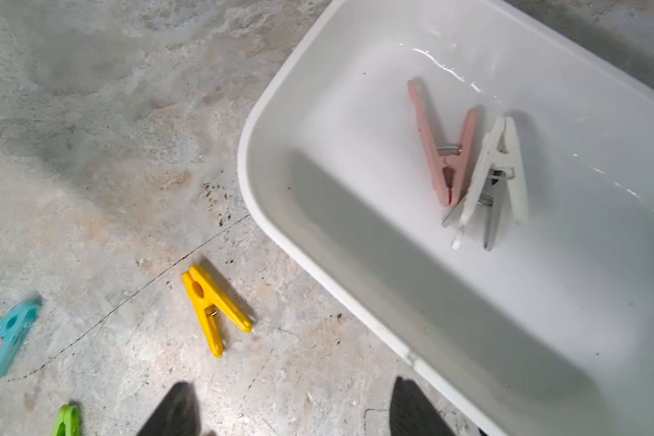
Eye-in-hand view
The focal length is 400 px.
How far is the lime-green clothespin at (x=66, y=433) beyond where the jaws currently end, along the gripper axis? 4.1 inches
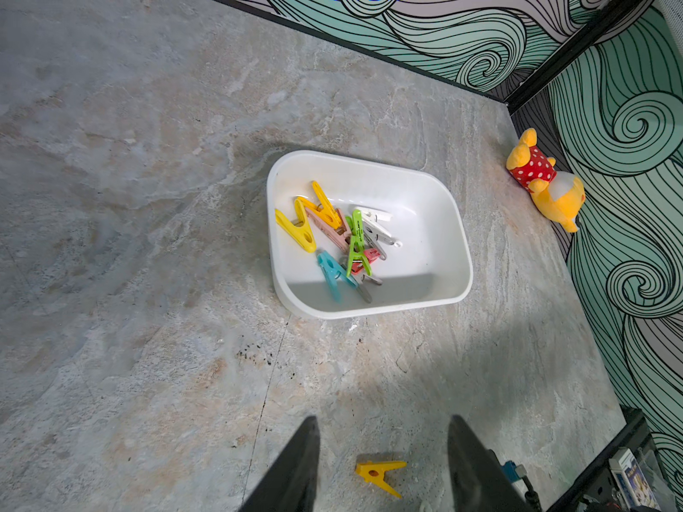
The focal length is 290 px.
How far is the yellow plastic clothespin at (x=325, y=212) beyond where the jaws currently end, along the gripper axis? 10.8 inches
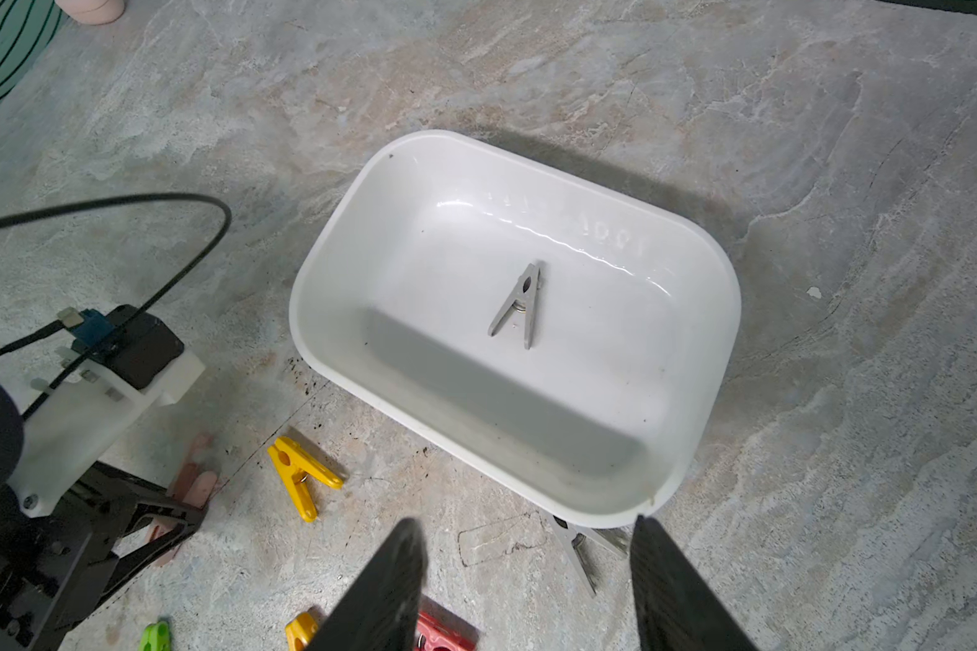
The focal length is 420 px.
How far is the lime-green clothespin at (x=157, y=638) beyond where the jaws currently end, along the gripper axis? 3.1 inches
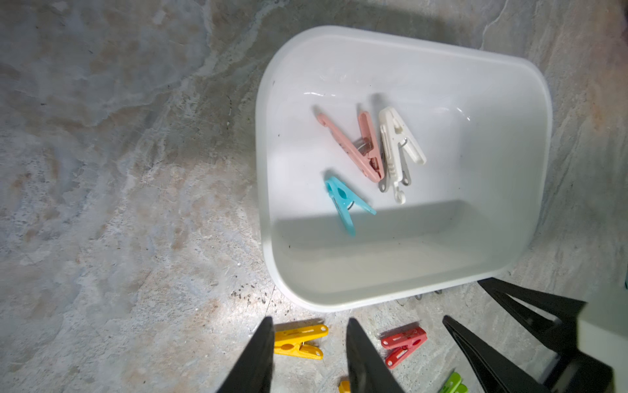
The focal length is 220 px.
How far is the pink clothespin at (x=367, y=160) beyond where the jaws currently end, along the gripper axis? 5.2 inches
